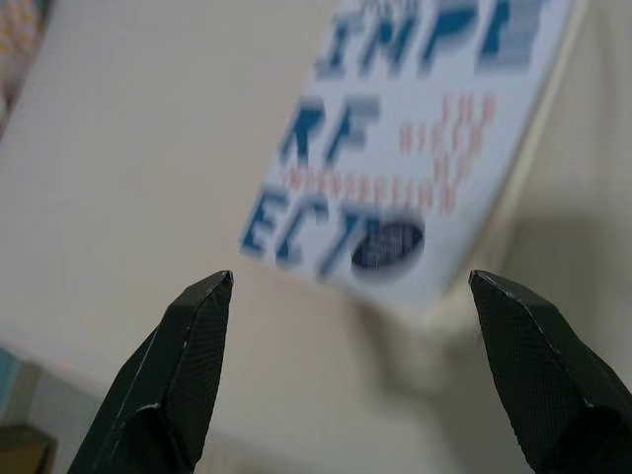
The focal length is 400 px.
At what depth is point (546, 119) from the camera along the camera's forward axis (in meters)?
0.185

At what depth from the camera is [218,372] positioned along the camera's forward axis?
0.310 feet

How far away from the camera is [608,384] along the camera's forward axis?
68 millimetres

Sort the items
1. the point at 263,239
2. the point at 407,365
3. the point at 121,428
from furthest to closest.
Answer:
1. the point at 263,239
2. the point at 407,365
3. the point at 121,428

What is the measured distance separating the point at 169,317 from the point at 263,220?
168 millimetres

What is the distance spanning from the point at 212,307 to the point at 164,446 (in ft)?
0.101

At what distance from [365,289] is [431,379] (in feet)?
0.167

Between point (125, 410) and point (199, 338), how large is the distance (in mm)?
21

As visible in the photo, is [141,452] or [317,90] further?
[317,90]

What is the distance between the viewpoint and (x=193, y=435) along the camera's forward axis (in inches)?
3.00

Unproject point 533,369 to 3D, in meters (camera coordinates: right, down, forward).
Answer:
(0.043, 0.028, 0.079)

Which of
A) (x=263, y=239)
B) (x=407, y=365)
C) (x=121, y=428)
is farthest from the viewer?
(x=263, y=239)

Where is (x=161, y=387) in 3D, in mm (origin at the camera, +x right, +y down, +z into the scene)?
(-26, 26, 67)

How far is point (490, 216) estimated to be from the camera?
0.587 feet

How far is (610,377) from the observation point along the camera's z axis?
0.229 feet

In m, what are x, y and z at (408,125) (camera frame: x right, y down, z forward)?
(0.052, -0.059, 0.222)

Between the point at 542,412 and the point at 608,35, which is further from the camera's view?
the point at 608,35

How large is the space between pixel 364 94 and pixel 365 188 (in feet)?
0.220

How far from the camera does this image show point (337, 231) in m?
0.218

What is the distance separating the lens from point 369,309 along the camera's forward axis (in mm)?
193

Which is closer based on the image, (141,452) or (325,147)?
(141,452)

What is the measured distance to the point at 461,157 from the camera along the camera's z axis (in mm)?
198

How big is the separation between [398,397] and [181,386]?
126 mm
